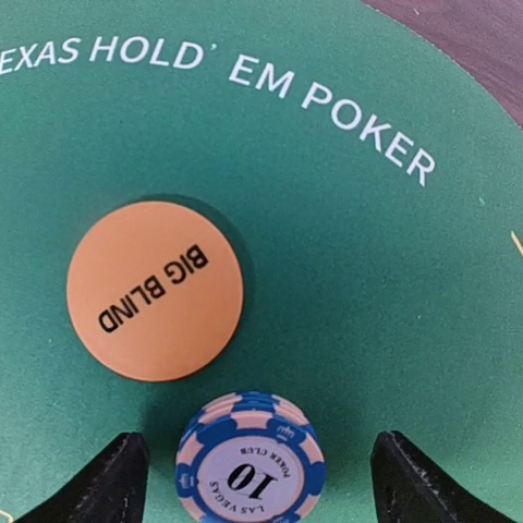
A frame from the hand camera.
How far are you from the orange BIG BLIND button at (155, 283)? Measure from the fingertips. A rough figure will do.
2 in

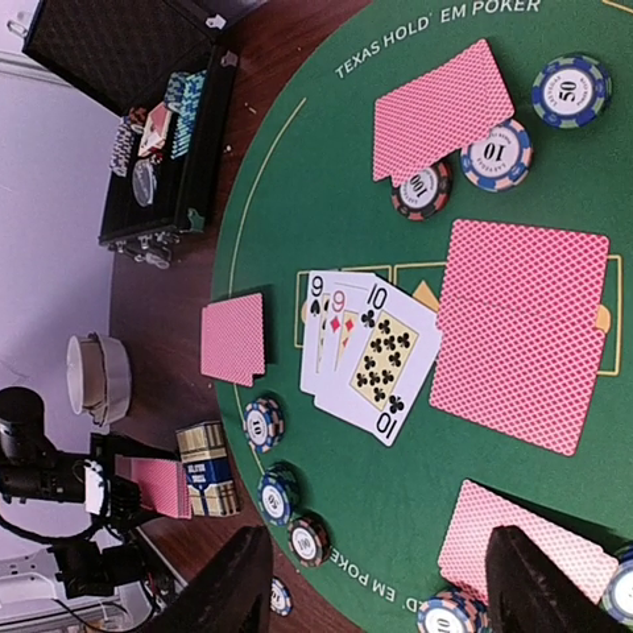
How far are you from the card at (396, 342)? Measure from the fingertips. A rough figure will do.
7 in

